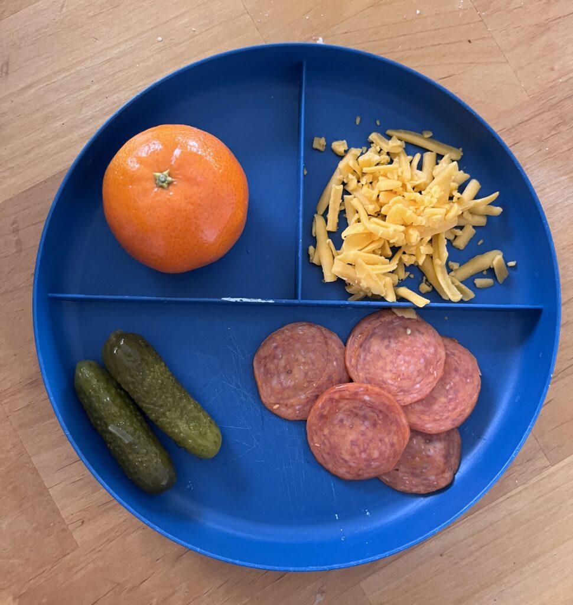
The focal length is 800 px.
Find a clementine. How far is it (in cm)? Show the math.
Pixel: (175, 197)
Edges: (133, 136), (217, 257)
Size in pixels = sqrt((217 - 133)**2 + (257 - 136)**2) = 147 px
Real size ~ 5.5 cm
Depth = focal length * real size / size in pixels = 800 * 5.5 / 147 = 29.9 cm
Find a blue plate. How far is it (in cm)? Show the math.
Pixel: (280, 291)
Edges: (270, 48), (306, 567)
Size in pixels = sqrt((306 - 270)**2 + (567 - 48)**2) = 520 px
Real size ~ 22.0 cm
Depth = focal length * real size / size in pixels = 800 * 22.0 / 520 = 33.8 cm
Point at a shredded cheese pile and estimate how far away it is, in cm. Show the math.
Pixel: (401, 221)
Edges: (316, 213), (499, 213)
Size in pixels = 499 - 316 = 183 px
Real size ~ 7.6 cm
Depth = focal length * real size / size in pixels = 800 * 7.6 / 183 = 33.2 cm
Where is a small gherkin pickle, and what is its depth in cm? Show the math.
Pixel: (123, 429)
Edges: (78, 363), (165, 489)
Size in pixels = sqrt((165 - 78)**2 + (489 - 363)**2) = 153 px
Real size ~ 6.1 cm
Depth = focal length * real size / size in pixels = 800 * 6.1 / 153 = 31.9 cm
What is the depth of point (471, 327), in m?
0.344
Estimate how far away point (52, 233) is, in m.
0.325
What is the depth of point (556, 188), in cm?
35.0
